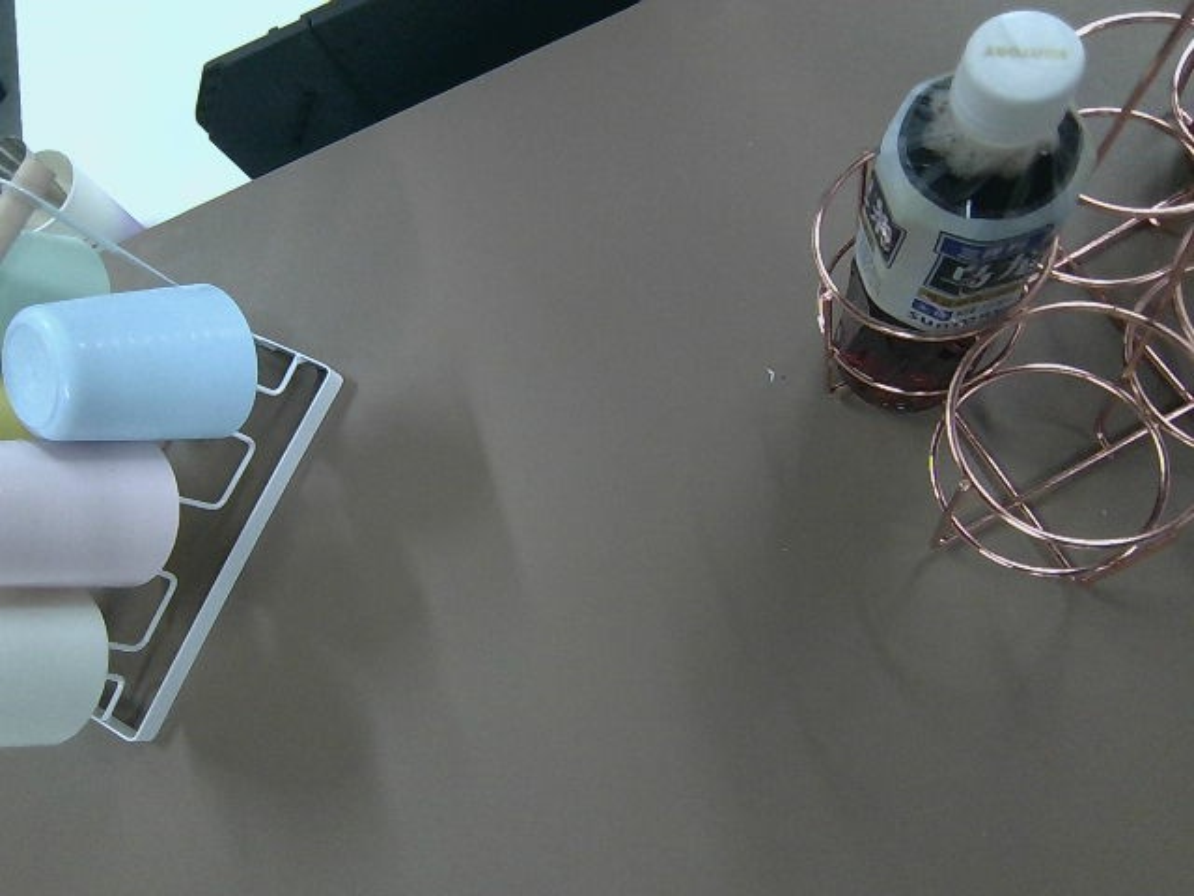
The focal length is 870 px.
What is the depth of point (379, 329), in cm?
51.0
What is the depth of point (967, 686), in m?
0.379
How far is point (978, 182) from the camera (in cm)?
24.7
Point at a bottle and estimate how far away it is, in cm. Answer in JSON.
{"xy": [984, 159], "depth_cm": 24.3}
